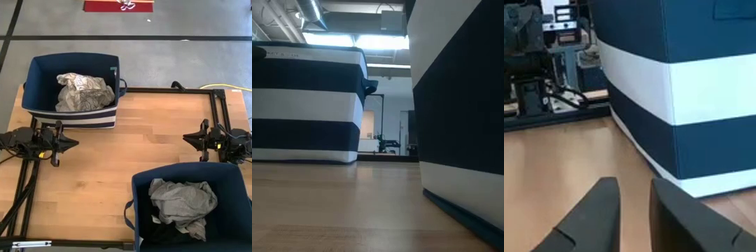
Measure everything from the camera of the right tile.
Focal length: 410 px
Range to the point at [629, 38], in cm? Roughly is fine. Approximately 48cm
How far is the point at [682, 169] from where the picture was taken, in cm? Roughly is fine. Approximately 45cm
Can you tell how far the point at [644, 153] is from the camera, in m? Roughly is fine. Approximately 0.55m
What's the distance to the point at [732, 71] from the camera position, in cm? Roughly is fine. Approximately 41cm
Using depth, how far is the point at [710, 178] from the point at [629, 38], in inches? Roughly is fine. Approximately 7in
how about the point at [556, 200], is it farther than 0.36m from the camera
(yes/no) Yes
